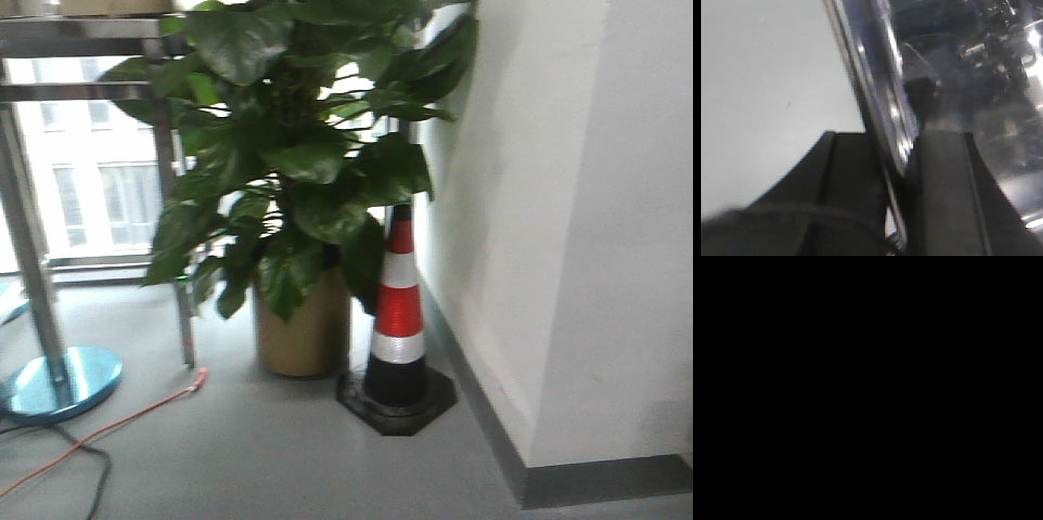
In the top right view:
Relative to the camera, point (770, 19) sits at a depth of 110.2 centimeters.
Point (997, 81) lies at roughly 17.1 centimeters from the camera.
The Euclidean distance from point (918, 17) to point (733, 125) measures 100.5 centimeters.
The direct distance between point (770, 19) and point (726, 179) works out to 36.3 centimeters.
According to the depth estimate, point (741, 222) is 7.4 centimeters from the camera.
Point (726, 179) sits 117.0 centimeters from the camera.
